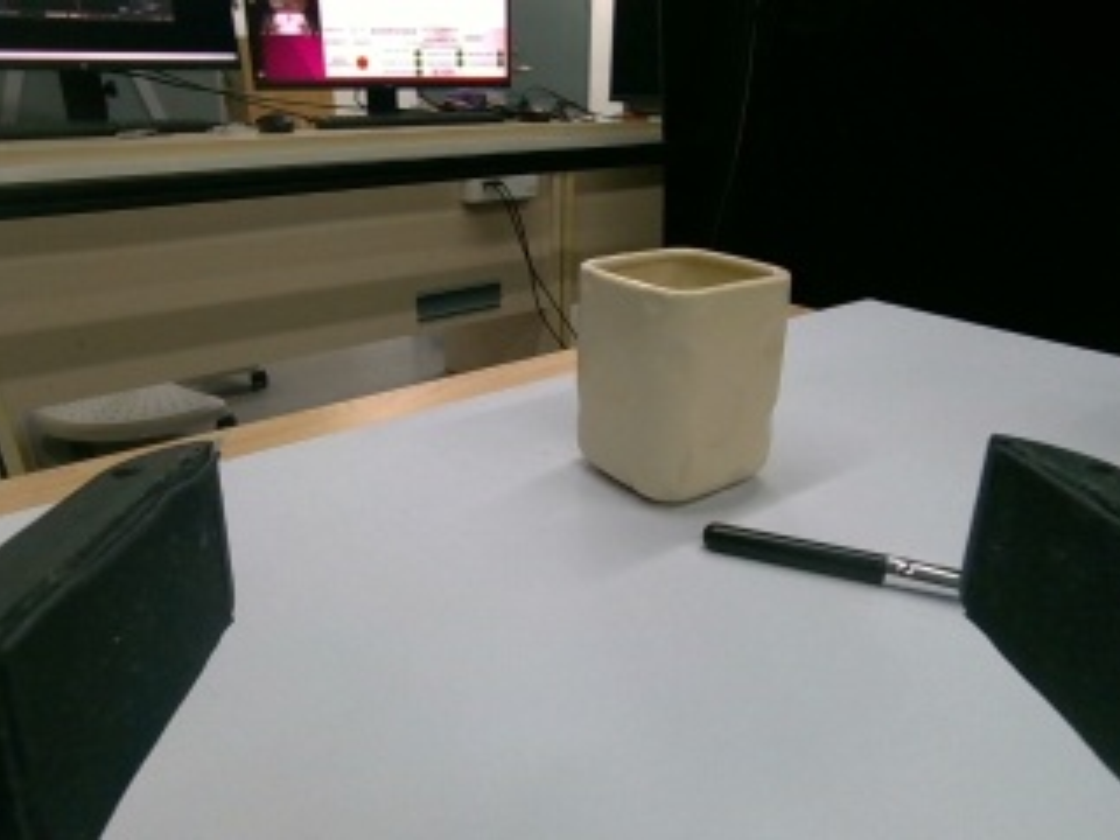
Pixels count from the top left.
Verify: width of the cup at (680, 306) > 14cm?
no
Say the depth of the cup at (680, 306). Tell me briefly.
Maybe 32.3cm.
